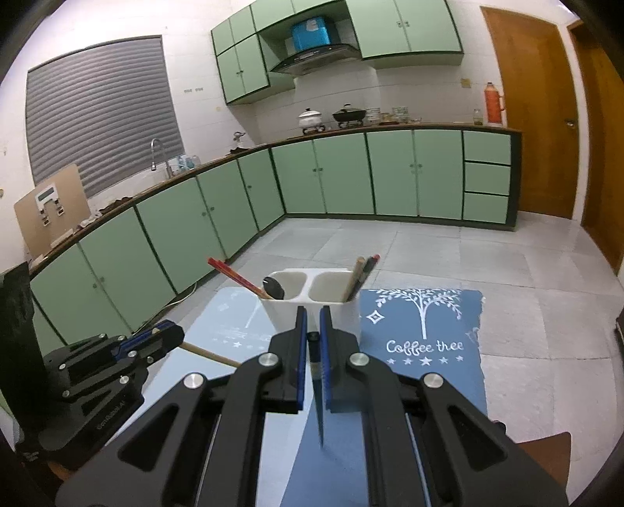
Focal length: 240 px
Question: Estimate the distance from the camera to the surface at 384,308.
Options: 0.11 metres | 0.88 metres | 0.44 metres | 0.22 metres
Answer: 0.44 metres

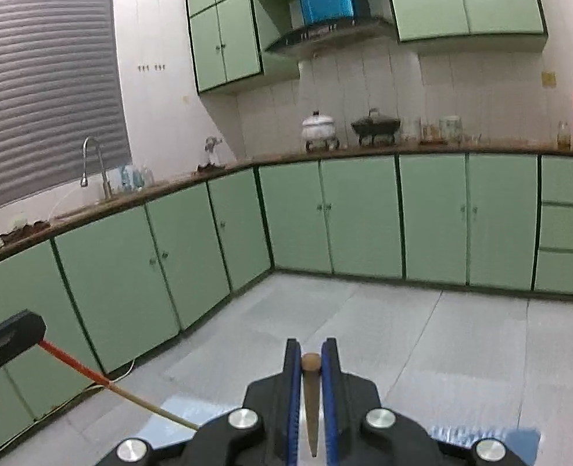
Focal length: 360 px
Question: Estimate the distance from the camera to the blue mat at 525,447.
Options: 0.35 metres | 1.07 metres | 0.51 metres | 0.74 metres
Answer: 0.35 metres

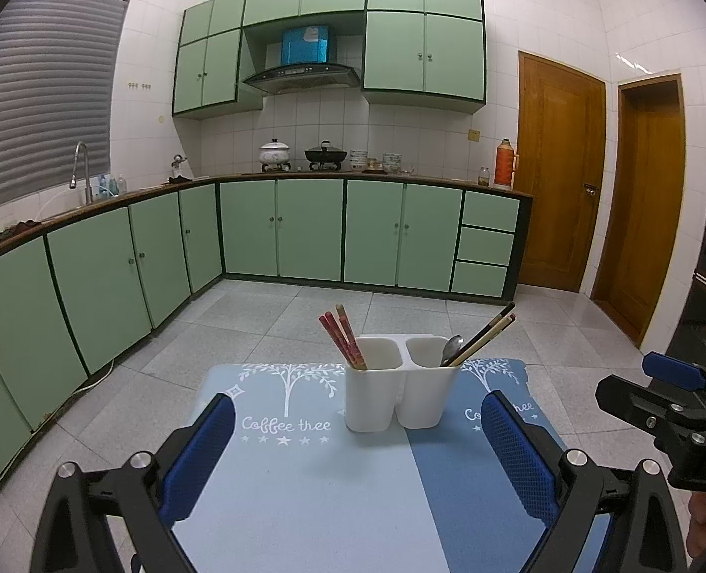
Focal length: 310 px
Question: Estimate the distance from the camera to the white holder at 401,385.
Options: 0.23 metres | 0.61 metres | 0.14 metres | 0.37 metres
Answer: 0.37 metres

